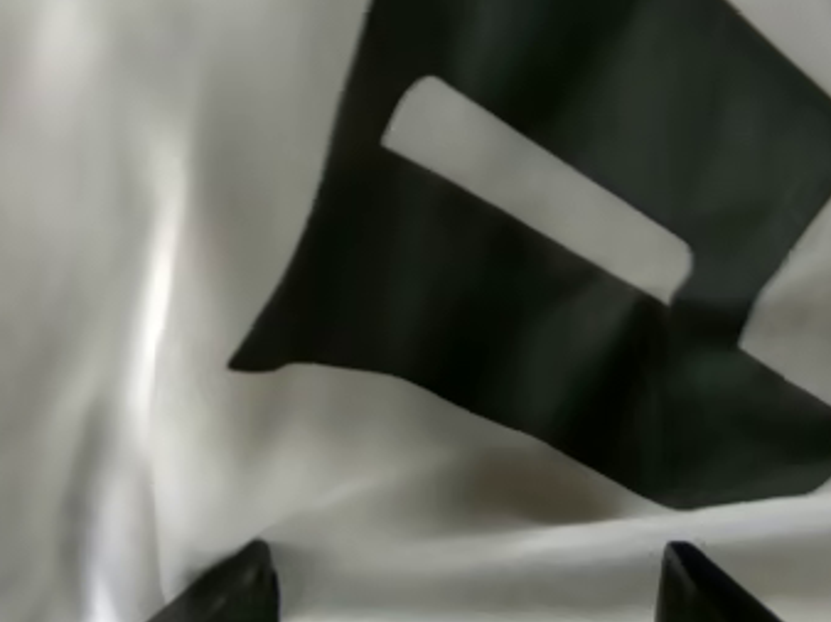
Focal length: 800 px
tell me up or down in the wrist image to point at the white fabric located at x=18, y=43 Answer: Up.
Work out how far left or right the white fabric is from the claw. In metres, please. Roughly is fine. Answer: 0.04 m left.
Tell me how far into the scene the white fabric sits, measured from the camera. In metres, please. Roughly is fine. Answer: 0.07 m.
